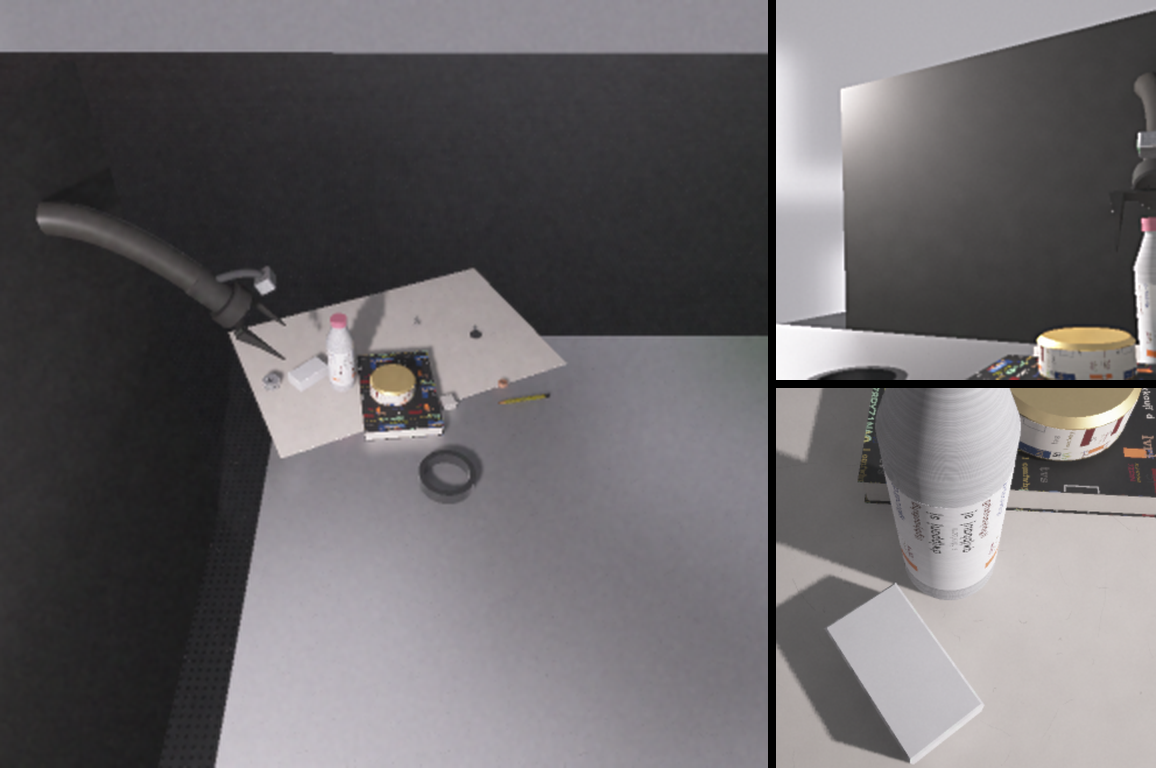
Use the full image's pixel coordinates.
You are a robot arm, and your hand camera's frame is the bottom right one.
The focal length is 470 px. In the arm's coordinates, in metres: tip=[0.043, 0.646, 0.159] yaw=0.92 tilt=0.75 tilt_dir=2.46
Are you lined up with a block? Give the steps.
Block: pixel (904, 672)
Where the gripper would land, going straight down: (961, 750)
Offset right in the picture ≈ -0.027 m
Offset up in the picture ≈ 0.032 m
Picture right, in the arm's axes = (cos(yaw), sin(yaw)) = (cos(0.92), sin(0.92)) = (0.606, 0.796)
Picture up, in the arm's axes = (-sin(yaw), cos(yaw)) = (-0.796, 0.606)
Move = offset right × picture right + offset up × picture up = -0.027 × (0.606, 0.796) + 0.032 × (-0.796, 0.606) = (-0.042, -0.002) m
Goal = tip + move = (0.043, 0.646) + (-0.042, -0.002) = (0.001, 0.644) m
Length of the move = √((-0.042)² + (-0.002)²) = 0.042 m
Lined up (within 0.02 m)? 0.042 ≥ 0.02, so no
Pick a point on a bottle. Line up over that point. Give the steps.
Bottle: pixel (947, 428)
Where the gripper would land, going straight down: (961, 750)
Offset right in the picture ≈ -0.010 m
Offset up in the picture ≈ 0.082 m
Picture right, in the arm's axes = (cos(yaw), sin(yaw)) = (cos(0.92), sin(0.92)) = (0.606, 0.796)
Picture up, in the arm's axes = (-sin(yaw), cos(yaw)) = (-0.796, 0.606)
Move = offset right × picture right + offset up × picture up = -0.010 × (0.606, 0.796) + 0.082 × (-0.796, 0.606) = (-0.071, 0.042) m
Goal = tip + move = (0.043, 0.646) + (-0.071, 0.042) = (-0.028, 0.688) m
Length of the move = √((-0.071)² + 0.042²) = 0.082 m
Already lined up (within 0.02 m)? 0.082 ≥ 0.02, so no
